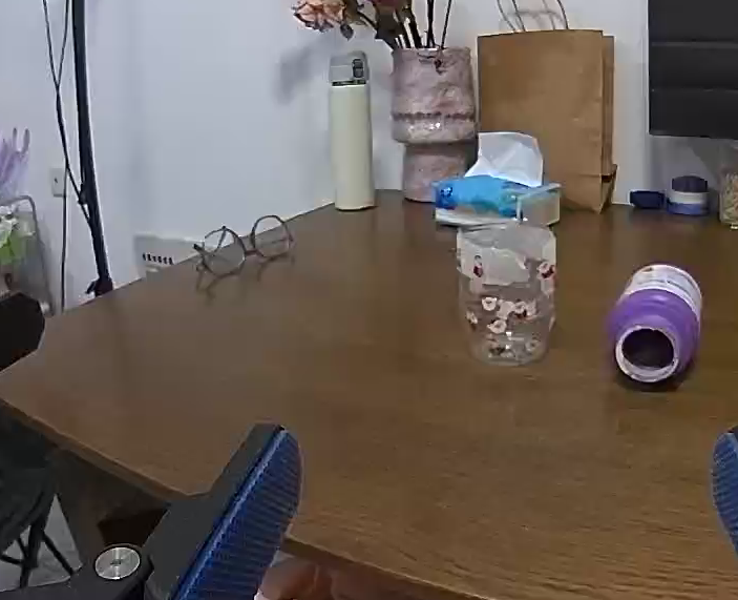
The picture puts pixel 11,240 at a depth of 173.6 cm.
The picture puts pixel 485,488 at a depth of 33.0 cm.
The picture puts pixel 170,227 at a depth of 153.4 cm.
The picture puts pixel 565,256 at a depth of 69.4 cm.
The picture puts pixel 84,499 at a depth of 55.5 cm.
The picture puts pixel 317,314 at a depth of 59.2 cm.
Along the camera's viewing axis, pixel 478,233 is 44.4 cm out.
